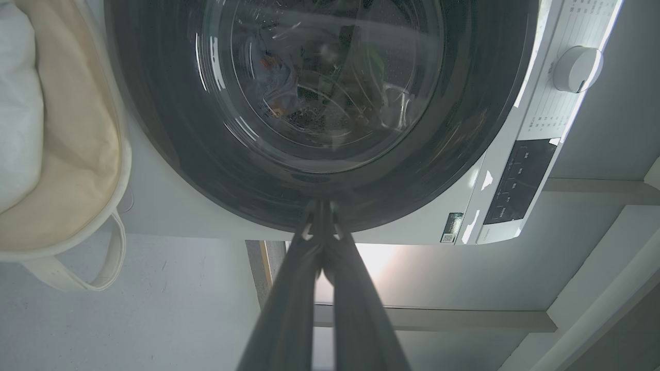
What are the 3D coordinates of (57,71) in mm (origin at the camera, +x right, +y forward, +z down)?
(-360, 318, -143)

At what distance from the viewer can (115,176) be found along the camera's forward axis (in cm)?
33.9

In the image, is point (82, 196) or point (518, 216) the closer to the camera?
point (82, 196)

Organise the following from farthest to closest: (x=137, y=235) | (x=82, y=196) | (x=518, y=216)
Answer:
(x=137, y=235) > (x=518, y=216) > (x=82, y=196)

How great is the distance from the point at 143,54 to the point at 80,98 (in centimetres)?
12.1

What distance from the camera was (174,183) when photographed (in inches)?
17.59

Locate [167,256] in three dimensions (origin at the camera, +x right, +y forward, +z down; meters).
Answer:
(-0.504, 0.787, 0.248)

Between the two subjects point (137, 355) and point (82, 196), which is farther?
point (137, 355)

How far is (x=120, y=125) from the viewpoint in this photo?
0.35 m

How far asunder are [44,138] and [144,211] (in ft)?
0.64

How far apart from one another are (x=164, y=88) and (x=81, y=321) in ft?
1.79

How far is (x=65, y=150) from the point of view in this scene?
0.34 metres

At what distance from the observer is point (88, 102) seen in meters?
0.34

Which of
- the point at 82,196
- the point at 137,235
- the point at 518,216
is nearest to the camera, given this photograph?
the point at 82,196

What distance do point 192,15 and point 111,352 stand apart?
2.501 ft

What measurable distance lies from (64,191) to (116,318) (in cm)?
47.6

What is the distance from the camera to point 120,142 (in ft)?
1.15

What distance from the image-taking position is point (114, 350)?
23.13 inches

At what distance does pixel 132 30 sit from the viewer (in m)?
0.29

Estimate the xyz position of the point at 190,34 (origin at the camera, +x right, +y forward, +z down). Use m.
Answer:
(-0.182, 0.330, -0.191)

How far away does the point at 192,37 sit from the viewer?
33.4 centimetres

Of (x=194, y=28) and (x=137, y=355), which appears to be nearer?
(x=194, y=28)

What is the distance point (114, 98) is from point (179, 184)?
0.530 ft
